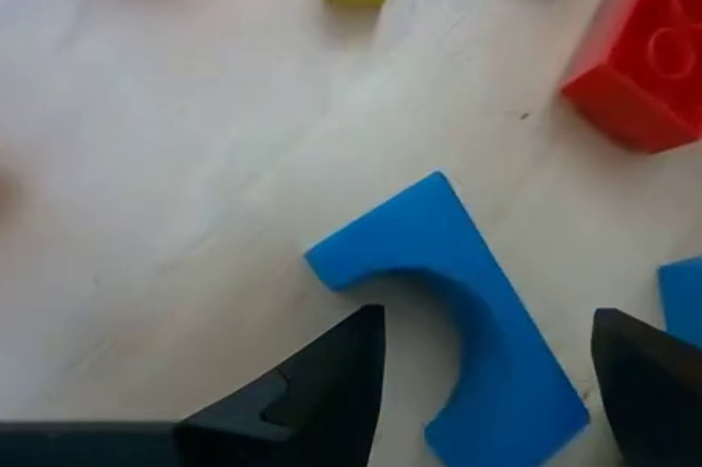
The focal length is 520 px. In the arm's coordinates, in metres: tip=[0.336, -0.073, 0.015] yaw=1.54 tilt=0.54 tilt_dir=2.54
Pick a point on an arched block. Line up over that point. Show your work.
Arched block: at (508, 367)
Spot straight below the gripper: (451, 326)
Gap right in the image ~ 0.006 m
Gap up in the image ~ -0.008 m
Image right, in the arm's axes = (cos(yaw), sin(yaw)) = (cos(1.54), sin(1.54)) = (0.031, 1.000)
Image up, in the arm's axes = (-sin(yaw), cos(yaw)) = (-1.000, 0.031)
Move = gap right * image right + gap up * image up = 0.006 * (0.031, 1.000) + (-0.008) * (-1.000, 0.031) = (0.008, 0.006) m
Goal = tip + move = (0.336, -0.073) + (0.008, 0.006) = (0.344, -0.067) m
Length of the move = sqrt(0.008**2 + 0.006**2) = 0.010 m
Already lined up (within 0.02 m)? 0.010 < 0.02, so yes
